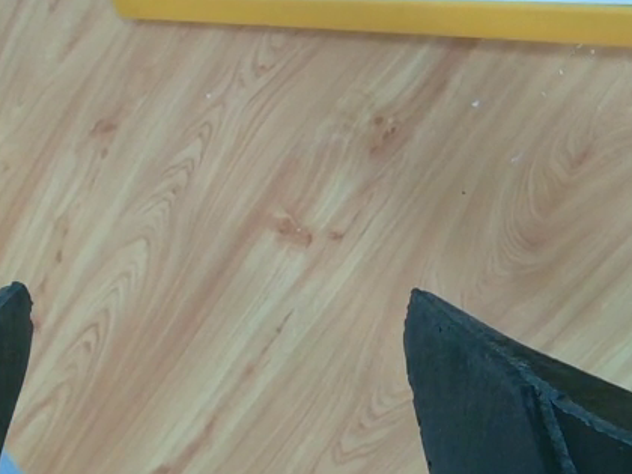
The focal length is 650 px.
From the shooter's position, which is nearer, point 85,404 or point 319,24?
point 319,24

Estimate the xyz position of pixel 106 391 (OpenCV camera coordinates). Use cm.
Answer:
(-16.7, 12.3, 50.0)

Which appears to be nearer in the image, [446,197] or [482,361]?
[482,361]

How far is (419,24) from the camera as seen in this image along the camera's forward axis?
1.295 feet

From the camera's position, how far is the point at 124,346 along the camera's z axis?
1.622ft

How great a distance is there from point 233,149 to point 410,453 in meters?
0.23

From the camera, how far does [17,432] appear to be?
1.759 feet

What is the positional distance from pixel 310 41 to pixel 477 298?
19.7 centimetres

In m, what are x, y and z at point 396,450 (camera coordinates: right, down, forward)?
(0.048, 0.133, 0.419)

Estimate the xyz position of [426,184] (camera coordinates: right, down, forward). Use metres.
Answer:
(0.066, -0.032, 0.411)

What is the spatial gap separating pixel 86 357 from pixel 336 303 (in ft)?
0.72

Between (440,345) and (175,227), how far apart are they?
1.216 ft

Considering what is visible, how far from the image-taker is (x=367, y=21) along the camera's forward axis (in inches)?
16.00

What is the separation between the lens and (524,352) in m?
0.11

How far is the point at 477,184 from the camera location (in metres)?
0.40

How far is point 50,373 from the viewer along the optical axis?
521 millimetres

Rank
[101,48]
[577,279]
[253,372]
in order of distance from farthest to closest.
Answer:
[101,48], [253,372], [577,279]

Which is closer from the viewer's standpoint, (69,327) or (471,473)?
(471,473)

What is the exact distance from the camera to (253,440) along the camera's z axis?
45.5cm

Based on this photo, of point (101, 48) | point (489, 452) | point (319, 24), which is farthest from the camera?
point (101, 48)

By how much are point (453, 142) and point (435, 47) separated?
0.06m

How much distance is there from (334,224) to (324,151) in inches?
1.94

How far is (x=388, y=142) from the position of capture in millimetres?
419
